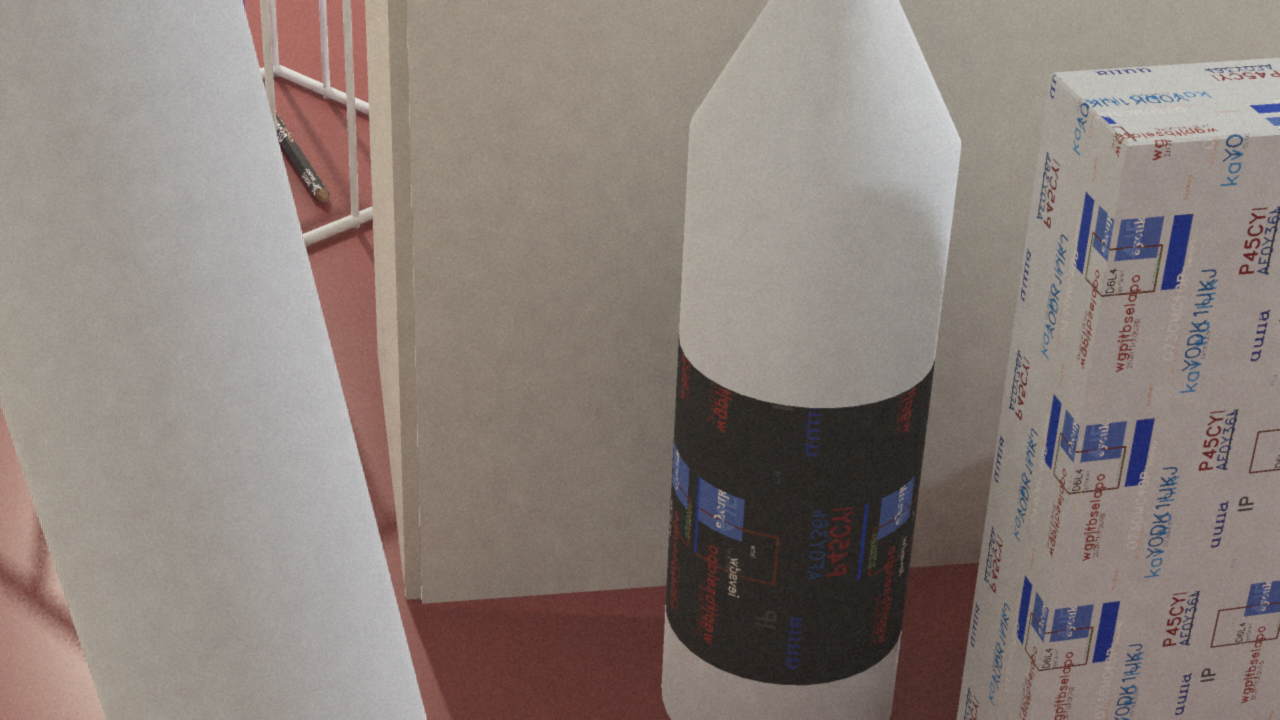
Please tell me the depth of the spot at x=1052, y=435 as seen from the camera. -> 618 mm
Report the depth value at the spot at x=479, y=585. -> 820 mm
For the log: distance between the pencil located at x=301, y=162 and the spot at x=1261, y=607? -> 665 mm
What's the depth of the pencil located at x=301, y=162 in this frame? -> 1157 mm
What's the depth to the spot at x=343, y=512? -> 402 mm
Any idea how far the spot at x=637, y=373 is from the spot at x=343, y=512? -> 385 mm
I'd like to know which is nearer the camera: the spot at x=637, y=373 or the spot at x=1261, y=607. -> The spot at x=1261, y=607
